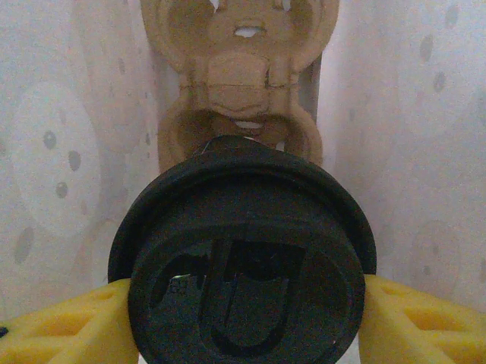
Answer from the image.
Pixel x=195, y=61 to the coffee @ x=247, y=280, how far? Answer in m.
0.130 metres
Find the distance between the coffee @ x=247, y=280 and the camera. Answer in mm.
77 millimetres
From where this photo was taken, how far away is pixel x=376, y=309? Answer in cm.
7.7 centimetres
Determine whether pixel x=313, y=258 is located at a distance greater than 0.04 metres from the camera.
yes
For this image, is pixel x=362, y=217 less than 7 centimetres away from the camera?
no
